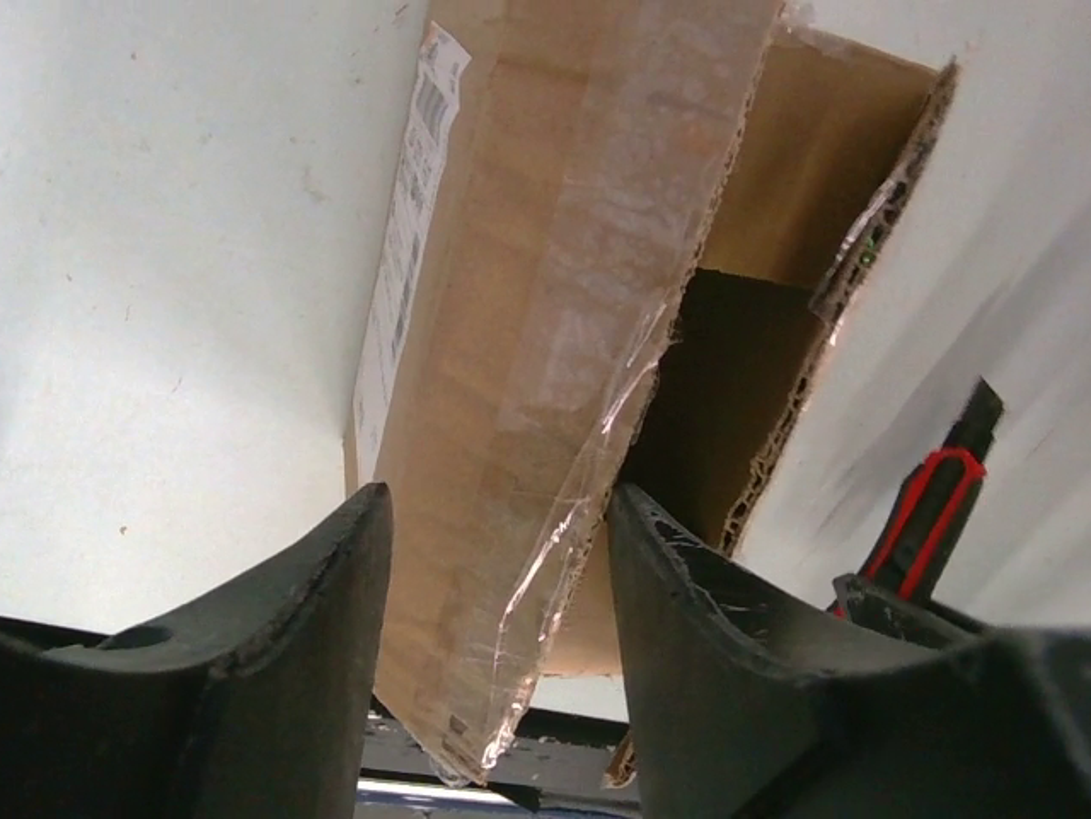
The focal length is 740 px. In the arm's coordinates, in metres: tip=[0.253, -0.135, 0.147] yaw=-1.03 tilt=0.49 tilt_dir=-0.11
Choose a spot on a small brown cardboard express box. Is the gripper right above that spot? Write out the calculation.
Small brown cardboard express box: pixel (544, 354)
Where the gripper would land: (499, 498)
Gap right in the picture ~ 0.007 m
Gap up in the picture ~ 0.032 m
Picture right, in the arm's axes = (cos(yaw), sin(yaw)) = (cos(-1.03), sin(-1.03)) = (0.515, -0.857)
Picture up, in the arm's axes = (-sin(yaw), cos(yaw)) = (0.857, 0.515)
Move = gap right * picture right + gap up * picture up = 0.007 * (0.515, -0.857) + 0.032 * (0.857, 0.515) = (0.031, 0.010) m
Goal = tip + move = (0.253, -0.135) + (0.031, 0.010) = (0.284, -0.125) m
Distance to move = sqrt(0.031**2 + 0.010**2) = 0.033 m
Lined up (within 0.02 m)? 0.033 >= 0.02, so no
